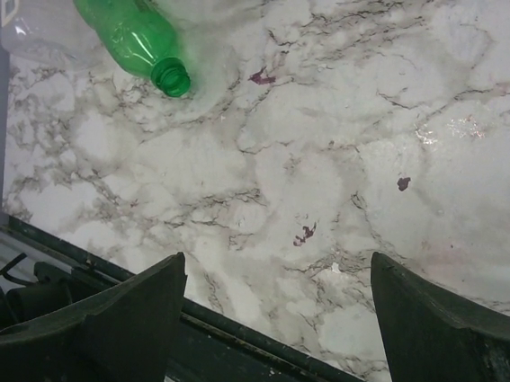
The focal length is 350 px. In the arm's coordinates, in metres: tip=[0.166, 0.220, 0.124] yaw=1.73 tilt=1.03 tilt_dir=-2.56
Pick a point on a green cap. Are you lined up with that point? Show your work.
Green cap: pixel (171, 76)
Going straight down, the gripper lands at: (374, 249)
Gap right in the image ≈ -0.163 m
Gap up in the image ≈ 0.148 m
Image right, in the arm's axes = (cos(yaw), sin(yaw)) = (cos(1.73), sin(1.73)) = (-0.159, 0.987)
Image up, in the arm's axes = (-sin(yaw), cos(yaw)) = (-0.987, -0.159)
Move = gap right · image right + gap up · image up = -0.163 · (-0.159, 0.987) + 0.148 · (-0.987, -0.159) = (-0.120, -0.184) m
Goal = tip + move = (0.166, 0.220) + (-0.120, -0.184) = (0.046, 0.036) m
Length of the move = √((-0.120)² + (-0.184)²) = 0.220 m
Lined up (within 0.02 m)? 0.220 ≥ 0.02, so no
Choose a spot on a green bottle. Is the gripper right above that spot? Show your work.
Green bottle: pixel (138, 38)
Going straight down, the gripper lands at: (374, 249)
Gap right in the image ≈ -0.184 m
Gap up in the image ≈ 0.181 m
Image right, in the arm's axes = (cos(yaw), sin(yaw)) = (cos(1.73), sin(1.73)) = (-0.159, 0.987)
Image up, in the arm's axes = (-sin(yaw), cos(yaw)) = (-0.987, -0.159)
Move = gap right · image right + gap up · image up = -0.184 · (-0.159, 0.987) + 0.181 · (-0.987, -0.159) = (-0.149, -0.210) m
Goal = tip + move = (0.166, 0.220) + (-0.149, -0.210) = (0.017, 0.010) m
Length of the move = √((-0.149)² + (-0.210)²) = 0.257 m
Lined up (within 0.02 m)? 0.257 ≥ 0.02, so no
